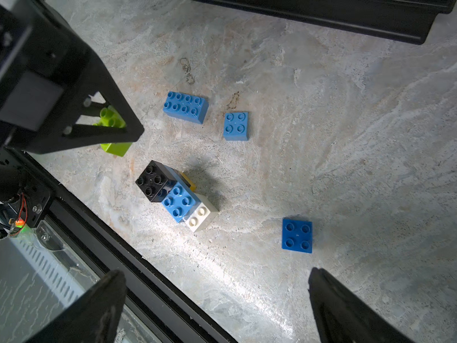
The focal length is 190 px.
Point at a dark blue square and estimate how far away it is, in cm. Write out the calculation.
Position in the image: (297, 236)
Endpoints: (282, 235), (312, 236)
Apparent span = sqrt((312 - 282)^2 + (236 - 235)^2) = 30 px
Actual span: about 3.2 cm
Distance from the camera = focal length * actual span / apparent span = 190 * 3.2 / 30 = 20.3 cm
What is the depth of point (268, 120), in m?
0.264
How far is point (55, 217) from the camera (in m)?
0.344
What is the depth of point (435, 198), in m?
0.206
